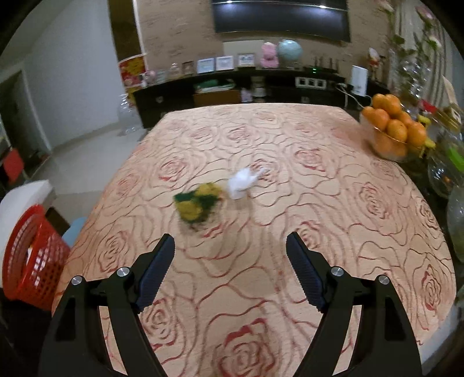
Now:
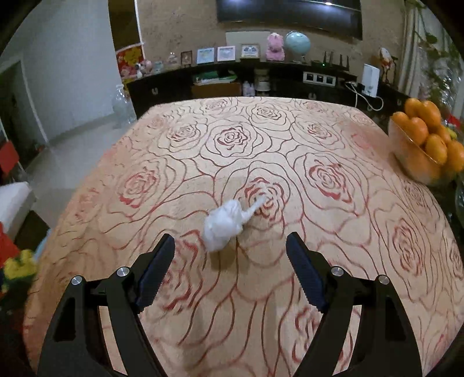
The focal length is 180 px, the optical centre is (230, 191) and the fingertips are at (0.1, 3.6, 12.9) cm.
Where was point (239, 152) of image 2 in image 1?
[245, 144]
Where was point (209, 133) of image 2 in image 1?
[221, 132]
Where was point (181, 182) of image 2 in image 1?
[205, 165]
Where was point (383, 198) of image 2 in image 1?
[352, 169]
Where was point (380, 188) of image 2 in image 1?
[350, 163]
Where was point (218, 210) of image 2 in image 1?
[233, 180]
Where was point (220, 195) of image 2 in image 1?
[233, 171]
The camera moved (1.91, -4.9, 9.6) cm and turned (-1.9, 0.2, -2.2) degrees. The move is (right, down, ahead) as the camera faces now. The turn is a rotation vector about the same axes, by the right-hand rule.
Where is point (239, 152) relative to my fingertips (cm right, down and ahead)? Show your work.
Same point in image 1: (245, 144)
Lens distortion: small
Corrected for the turn = (245, 144) rotated by (1.9, -0.2, 2.2) degrees = (246, 138)
Disparity in y = 138 - 152 = -14 px
Pixels from centre = 138 - 191 = -53 px
Depth = (focal length * move down - pixels from centre * move ahead) / disparity = (180 * (-4.9) - (-53) * 9.6) / (-14) = (-882 - (-508.8)) / (-14) = -373.2 / (-14) = 26.7 cm
Right of the camera = (x - centre x) * depth / focal length = (239 - 230) * 26.7 / 180 = 1.3 cm
Down from the camera = (y - centre y) * depth / focal length = (152 - 191) * 26.7 / 180 = -5.8 cm
Offset = (right, down, depth) - fingertips = (1.3, -5.8, 26.7) - (0.1, 3.6, 12.9) = (1.2, -9.4, 13.8) cm
Between the fingers? no
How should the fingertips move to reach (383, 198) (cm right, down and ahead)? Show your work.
Same point in image 1: (352, 169)
Lens distortion: too large to triangulate
Depth by eye ~ 17.4 cm
Right of the camera ~ 20.4 cm
Down from the camera ~ 1.0 cm
Offset = (right, down, depth) - fingertips = (20.4, 1.0, 17.4) - (0.1, 3.6, 12.9) = (20.3, -2.6, 4.5) cm
Between the fingers? no
